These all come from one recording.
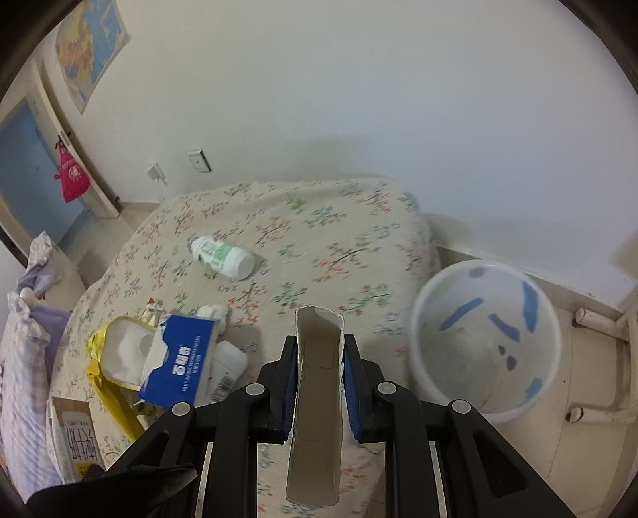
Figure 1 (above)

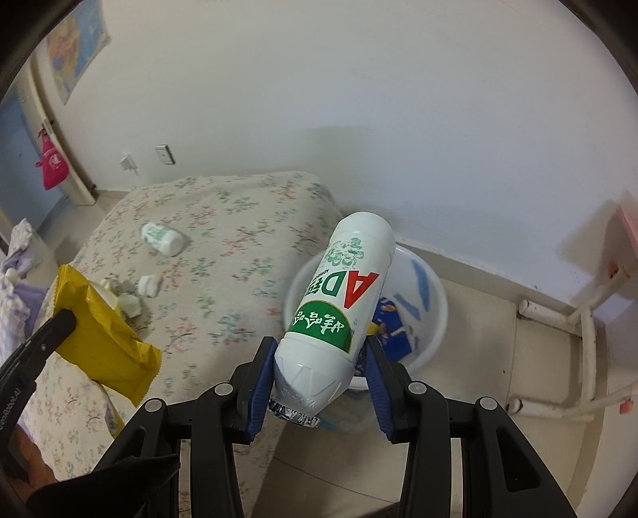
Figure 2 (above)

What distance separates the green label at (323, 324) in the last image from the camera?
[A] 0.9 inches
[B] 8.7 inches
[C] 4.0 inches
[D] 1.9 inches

C

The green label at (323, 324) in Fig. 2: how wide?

0.6 inches

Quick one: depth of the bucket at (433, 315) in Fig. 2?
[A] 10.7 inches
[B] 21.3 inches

A

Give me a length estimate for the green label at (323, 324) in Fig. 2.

1.0 inches

